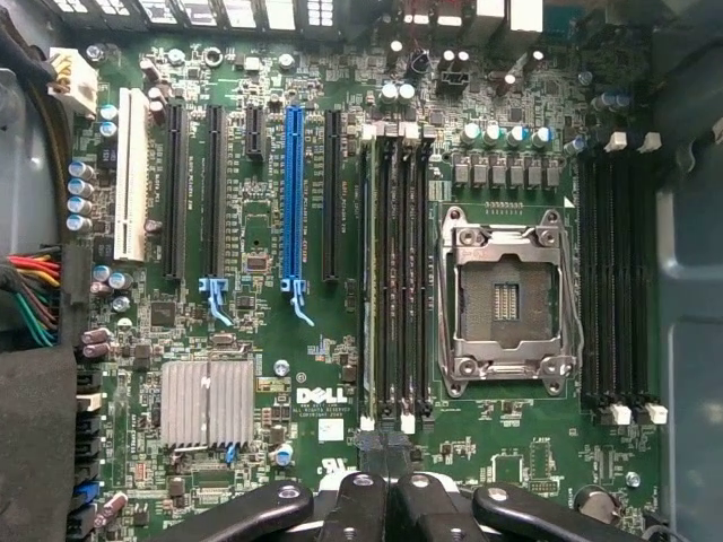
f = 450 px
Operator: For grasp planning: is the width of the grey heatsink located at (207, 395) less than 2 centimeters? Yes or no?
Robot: no
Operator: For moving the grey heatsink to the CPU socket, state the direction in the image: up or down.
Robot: up
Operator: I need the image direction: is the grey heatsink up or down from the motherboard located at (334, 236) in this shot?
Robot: down
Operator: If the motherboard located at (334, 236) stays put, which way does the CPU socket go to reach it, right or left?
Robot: left
